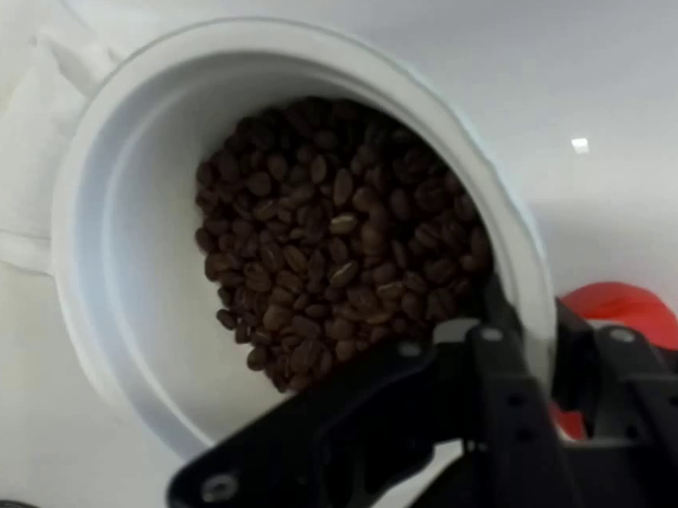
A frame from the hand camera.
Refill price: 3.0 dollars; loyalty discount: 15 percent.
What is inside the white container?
Brown coffee beans
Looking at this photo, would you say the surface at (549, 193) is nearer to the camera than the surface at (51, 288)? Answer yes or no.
yes
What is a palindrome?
A palindrome is a word or phrase that reads the same forwards and backwards.
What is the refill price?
3.0 dollars
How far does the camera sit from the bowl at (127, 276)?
20 cm
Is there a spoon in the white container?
No, there is no spoon in it.
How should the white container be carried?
Keep it upright and level to avoid spilling
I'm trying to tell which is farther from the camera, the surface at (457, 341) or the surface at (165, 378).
the surface at (165, 378)
